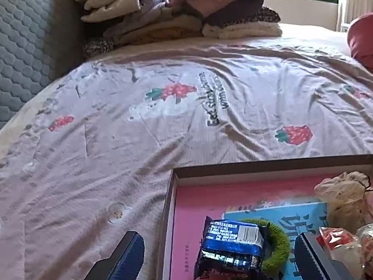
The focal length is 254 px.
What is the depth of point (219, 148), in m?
0.399
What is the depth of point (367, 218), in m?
0.236
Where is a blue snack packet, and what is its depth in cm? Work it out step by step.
Position in the image: (232, 249)
Opposite edges: (199, 247), (265, 254)
Span in pixels = sqrt((265 - 199)^2 + (254 - 247)^2) = 66 px
Actual span: about 5.7 cm
Depth = focal length * actual span / span in pixels = 254 * 5.7 / 66 = 21.9 cm
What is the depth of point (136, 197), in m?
0.314
